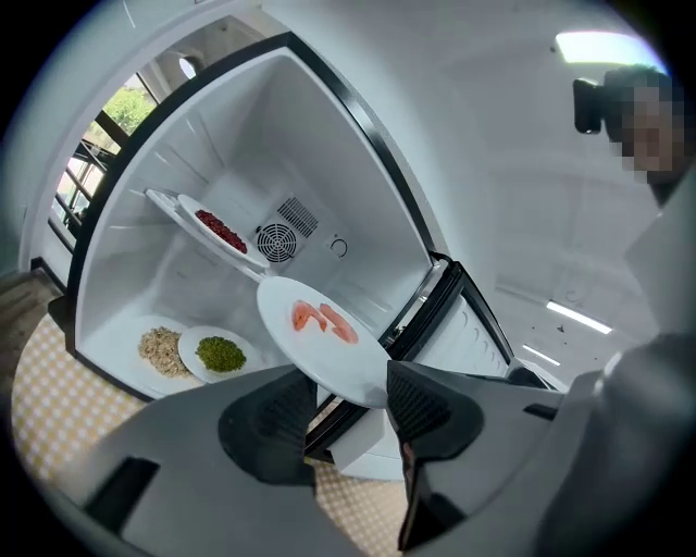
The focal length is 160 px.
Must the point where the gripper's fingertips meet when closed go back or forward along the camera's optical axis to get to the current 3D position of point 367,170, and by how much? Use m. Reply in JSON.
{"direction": "forward", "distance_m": 0.074}

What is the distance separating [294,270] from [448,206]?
1.79 metres

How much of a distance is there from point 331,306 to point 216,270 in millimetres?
298

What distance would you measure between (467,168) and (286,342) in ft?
8.09

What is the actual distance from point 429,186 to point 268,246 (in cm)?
151.6

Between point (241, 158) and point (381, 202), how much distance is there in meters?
0.27

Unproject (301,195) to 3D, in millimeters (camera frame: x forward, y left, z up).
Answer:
(322, 102, 181)

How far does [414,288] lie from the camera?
27.8 cm

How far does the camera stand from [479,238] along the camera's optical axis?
2.06 m

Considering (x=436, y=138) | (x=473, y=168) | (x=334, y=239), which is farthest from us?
(x=473, y=168)

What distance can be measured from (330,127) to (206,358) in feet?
1.24

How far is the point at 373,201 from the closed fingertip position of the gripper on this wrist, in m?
0.21

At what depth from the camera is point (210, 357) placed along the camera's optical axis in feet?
0.70

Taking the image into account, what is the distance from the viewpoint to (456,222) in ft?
5.37

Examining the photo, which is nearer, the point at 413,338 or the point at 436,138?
the point at 413,338

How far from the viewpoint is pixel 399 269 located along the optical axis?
31.2 centimetres

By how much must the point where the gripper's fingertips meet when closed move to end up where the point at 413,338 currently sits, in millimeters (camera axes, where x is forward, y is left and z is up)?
(132, -93, -40)

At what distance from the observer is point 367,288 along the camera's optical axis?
0.34 metres

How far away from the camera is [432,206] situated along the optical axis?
4.468ft

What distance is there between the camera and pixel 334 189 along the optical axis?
27.2cm

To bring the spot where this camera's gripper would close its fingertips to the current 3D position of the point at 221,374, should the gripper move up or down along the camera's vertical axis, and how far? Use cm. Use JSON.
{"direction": "down", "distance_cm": 10.1}

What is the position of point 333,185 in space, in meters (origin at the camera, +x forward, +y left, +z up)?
(0.261, 0.028, 0.163)

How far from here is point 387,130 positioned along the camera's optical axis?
0.93 metres

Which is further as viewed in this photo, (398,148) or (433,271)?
(398,148)

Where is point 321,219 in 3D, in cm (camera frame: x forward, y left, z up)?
(36.2, 6.5, 14.0)

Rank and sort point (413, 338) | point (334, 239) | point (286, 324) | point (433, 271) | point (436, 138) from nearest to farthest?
point (286, 324), point (413, 338), point (433, 271), point (334, 239), point (436, 138)

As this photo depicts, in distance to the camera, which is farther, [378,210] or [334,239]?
[334,239]
